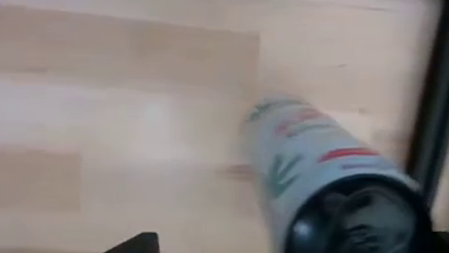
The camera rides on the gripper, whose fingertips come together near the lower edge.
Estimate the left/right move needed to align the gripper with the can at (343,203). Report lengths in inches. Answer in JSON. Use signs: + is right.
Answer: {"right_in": 0.6}
